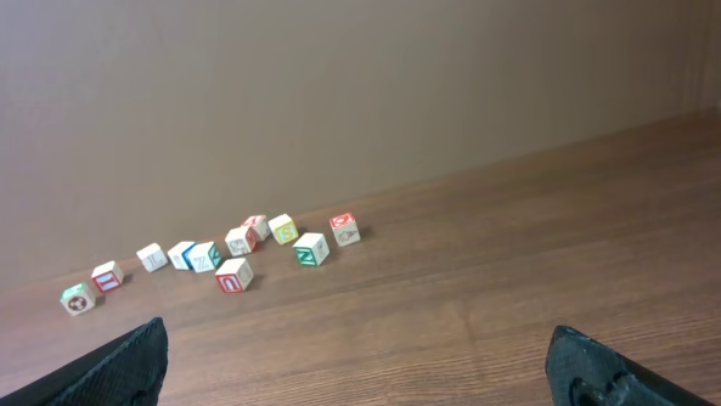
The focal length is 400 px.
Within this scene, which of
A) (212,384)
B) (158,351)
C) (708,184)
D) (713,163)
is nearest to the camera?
(158,351)

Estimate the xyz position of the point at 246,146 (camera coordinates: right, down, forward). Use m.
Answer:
(-0.174, -0.086, 0.597)

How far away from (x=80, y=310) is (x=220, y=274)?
0.24m

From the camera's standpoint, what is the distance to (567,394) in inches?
3.41

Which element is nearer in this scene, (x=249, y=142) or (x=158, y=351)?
(x=158, y=351)

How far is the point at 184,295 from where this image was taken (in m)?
0.50

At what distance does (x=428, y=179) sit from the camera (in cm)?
61.9

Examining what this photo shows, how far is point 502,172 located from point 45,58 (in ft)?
2.17

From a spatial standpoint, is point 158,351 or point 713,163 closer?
point 158,351

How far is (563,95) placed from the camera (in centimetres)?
57.8

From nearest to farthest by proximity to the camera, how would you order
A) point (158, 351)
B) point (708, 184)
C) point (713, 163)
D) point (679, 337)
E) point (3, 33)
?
point (158, 351)
point (679, 337)
point (708, 184)
point (713, 163)
point (3, 33)

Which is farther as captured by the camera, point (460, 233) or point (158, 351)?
point (460, 233)

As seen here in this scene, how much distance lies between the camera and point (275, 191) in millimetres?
629

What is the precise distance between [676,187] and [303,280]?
0.43 m

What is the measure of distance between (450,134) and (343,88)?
0.573ft

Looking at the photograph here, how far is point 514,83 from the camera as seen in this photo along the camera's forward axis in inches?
22.42

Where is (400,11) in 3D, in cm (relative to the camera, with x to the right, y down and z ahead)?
(5.4, -25.7, 52.5)

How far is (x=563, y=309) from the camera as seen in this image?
1.065 feet

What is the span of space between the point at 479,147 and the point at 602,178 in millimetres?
176

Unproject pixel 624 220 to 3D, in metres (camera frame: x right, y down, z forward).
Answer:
(0.270, 0.018, 0.403)

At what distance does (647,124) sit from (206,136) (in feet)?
2.17

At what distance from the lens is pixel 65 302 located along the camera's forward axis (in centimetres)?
52.5

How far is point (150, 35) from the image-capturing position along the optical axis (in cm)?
52.8
